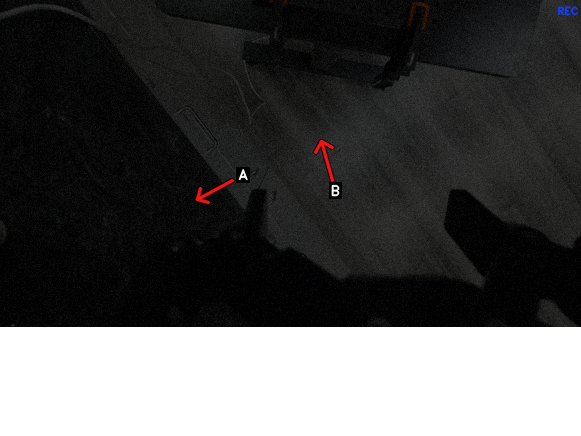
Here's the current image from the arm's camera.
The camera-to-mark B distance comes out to 940 mm.
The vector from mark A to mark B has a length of 411 mm.
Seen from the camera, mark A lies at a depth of 656 mm.
